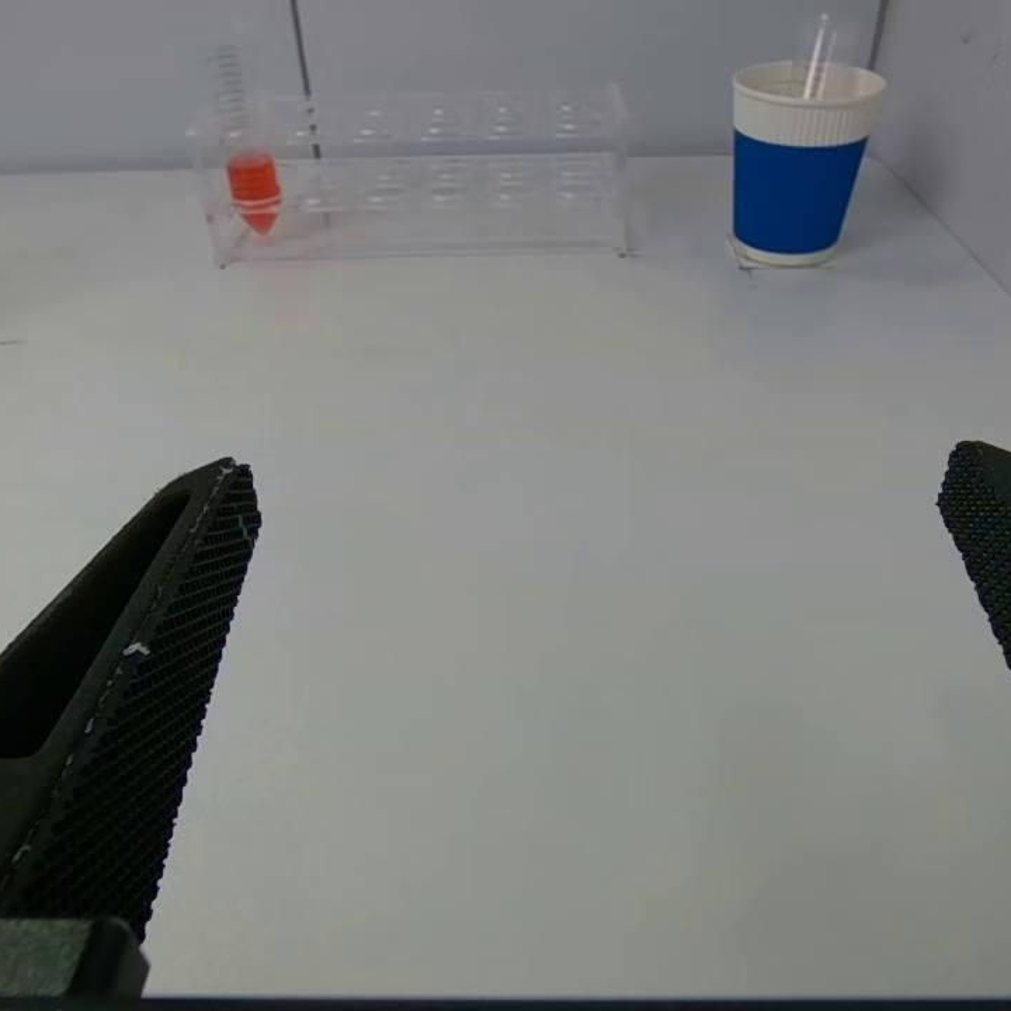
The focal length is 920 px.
Question: How much jaw opening does the blue paper cup require?
Answer: 6.4 centimeters wide.

Question: What's the z-distance of the blue paper cup from the camera?
Answer: Estimated at 45.2 centimeters.

